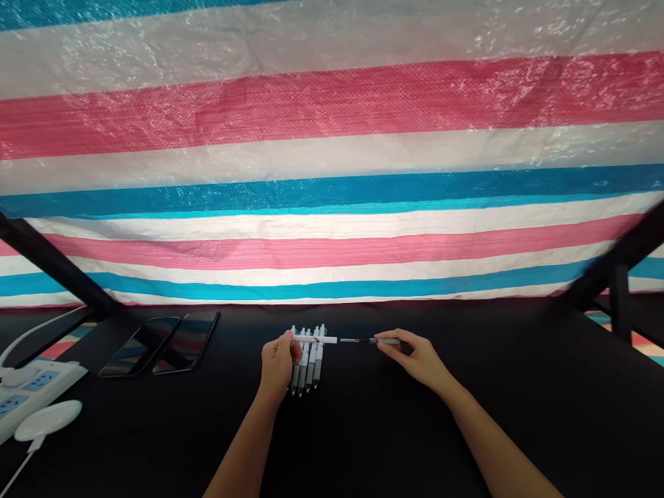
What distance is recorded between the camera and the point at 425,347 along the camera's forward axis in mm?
336

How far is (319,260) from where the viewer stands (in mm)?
378

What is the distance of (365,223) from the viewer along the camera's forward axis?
337 mm

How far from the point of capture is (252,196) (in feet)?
0.976

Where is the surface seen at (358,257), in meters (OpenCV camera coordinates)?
(0.047, 0.020, 0.378)

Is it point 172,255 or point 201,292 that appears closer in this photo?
point 172,255

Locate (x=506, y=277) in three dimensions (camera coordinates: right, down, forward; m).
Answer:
(0.366, 0.077, 0.460)

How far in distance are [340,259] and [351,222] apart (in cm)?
8.9

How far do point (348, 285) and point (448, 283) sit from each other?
0.681 ft

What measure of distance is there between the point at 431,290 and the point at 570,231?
27.2 centimetres

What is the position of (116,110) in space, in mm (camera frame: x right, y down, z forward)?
(-240, -205, 241)

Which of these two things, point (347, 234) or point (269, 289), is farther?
point (269, 289)

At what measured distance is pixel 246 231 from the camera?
0.369 m

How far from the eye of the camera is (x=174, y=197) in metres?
0.311

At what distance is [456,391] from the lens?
295 millimetres

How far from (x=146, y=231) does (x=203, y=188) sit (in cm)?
18.4

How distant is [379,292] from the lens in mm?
474

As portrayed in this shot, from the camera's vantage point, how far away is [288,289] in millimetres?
454

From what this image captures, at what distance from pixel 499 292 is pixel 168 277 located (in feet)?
2.336

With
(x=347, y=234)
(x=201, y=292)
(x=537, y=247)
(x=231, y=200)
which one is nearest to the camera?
(x=231, y=200)

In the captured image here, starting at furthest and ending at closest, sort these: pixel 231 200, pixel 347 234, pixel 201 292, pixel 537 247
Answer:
1. pixel 201 292
2. pixel 537 247
3. pixel 347 234
4. pixel 231 200

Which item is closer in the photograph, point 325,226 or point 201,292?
point 325,226

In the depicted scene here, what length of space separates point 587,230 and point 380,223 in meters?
0.390
